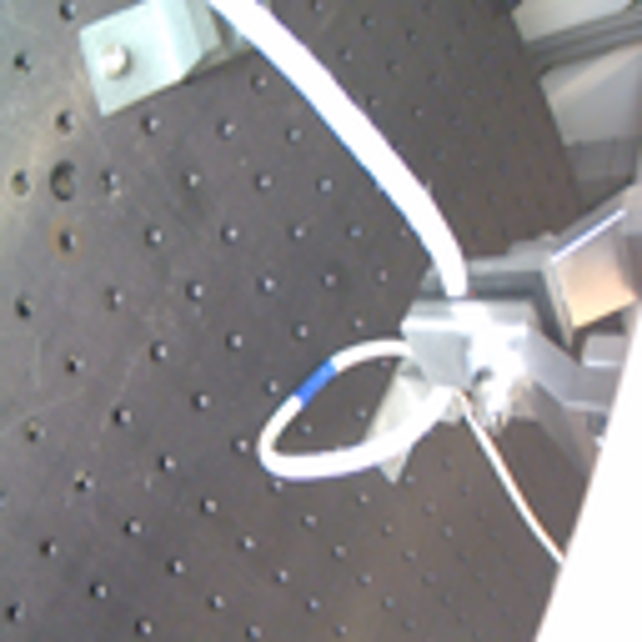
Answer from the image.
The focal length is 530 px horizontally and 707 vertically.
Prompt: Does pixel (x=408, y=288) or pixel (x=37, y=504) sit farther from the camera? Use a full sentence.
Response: Of the two, pixel (x=408, y=288) and pixel (x=37, y=504), the farther is pixel (x=408, y=288).

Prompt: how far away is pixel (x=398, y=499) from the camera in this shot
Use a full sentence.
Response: In this image, the depth of pixel (x=398, y=499) is roughly 29.0 centimeters.

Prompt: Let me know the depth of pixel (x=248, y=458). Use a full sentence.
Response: Pixel (x=248, y=458) has a depth from the camera of 23.3 centimeters.

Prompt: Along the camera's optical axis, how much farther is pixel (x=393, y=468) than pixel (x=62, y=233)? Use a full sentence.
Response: Relative to pixel (x=62, y=233), pixel (x=393, y=468) is further back by 8.6 centimeters.

